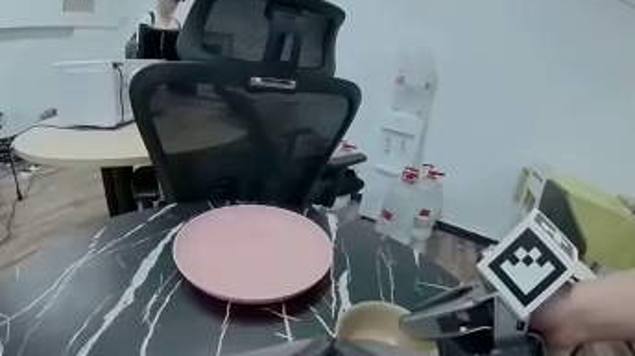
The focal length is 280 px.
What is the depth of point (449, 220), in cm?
216.3
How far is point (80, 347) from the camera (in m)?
0.237
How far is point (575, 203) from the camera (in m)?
1.237
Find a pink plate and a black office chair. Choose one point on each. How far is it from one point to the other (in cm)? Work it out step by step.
Pink plate: at (253, 255), depth ≈ 44.4 cm
Black office chair: at (246, 115), depth ≈ 55.5 cm
Gap in the image plane ≈ 27.6 cm
Depth gap = 55.5 − 44.4 = 11.1 cm
Total distance = √(gap in the image plane² + depth gap²) = √(27.6² + 11.1²) = 29.7 cm
